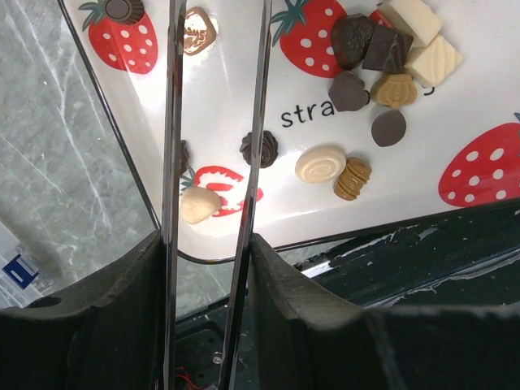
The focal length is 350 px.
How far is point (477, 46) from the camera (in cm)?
22.8
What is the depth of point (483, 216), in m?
0.281
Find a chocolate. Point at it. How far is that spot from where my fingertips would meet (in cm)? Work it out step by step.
Where the fingertips would meet: pixel (208, 238), depth ≈ 14.9 cm
Chocolate: pixel (353, 28), depth ≈ 21.9 cm
Ahead = object depth - fingertip depth = 21.9 - 14.9 = 7.0 cm
Right of the fingertips ≈ 8.9 cm
Down from the fingertips ≈ -12.4 cm
Distance = √(ahead² + right² + down²) = √(7.0² + 8.9² + (-12.4)²) = 16.8 cm
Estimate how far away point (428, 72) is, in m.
0.225
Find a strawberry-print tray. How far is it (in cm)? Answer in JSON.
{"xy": [478, 154], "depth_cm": 25.7}
